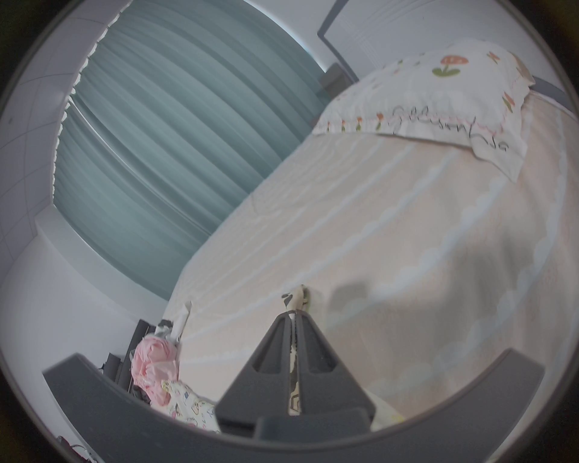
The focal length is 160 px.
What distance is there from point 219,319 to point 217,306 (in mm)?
54

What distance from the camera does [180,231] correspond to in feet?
4.442

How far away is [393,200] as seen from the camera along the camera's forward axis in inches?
6.92

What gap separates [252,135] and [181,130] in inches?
22.25

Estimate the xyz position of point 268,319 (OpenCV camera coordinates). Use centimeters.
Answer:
(-3.0, 12.6, 20.7)

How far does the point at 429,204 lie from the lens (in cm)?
13.4

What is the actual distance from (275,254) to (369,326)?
8.49 inches

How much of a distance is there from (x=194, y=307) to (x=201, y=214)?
3.378 feet

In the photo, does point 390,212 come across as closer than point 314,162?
Yes

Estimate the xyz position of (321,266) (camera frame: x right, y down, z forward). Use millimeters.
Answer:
(44, 45, 202)

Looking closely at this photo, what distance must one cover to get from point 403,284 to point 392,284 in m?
0.010

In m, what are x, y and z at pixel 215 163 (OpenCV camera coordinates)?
(-0.574, -0.535, 1.094)

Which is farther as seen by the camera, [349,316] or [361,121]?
[361,121]

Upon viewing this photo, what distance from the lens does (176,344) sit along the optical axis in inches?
15.17

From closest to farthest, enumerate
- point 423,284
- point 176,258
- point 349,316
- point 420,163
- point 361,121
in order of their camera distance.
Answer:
1. point 423,284
2. point 349,316
3. point 420,163
4. point 361,121
5. point 176,258

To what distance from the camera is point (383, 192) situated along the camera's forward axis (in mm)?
195

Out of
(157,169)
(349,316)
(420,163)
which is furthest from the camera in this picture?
(157,169)

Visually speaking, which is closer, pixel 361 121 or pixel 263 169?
pixel 361 121

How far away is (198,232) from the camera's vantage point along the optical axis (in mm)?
1378

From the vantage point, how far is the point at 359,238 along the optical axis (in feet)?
0.605

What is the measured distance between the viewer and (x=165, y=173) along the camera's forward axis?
1053mm

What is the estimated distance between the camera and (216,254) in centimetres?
67.2

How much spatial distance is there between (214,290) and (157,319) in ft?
7.821
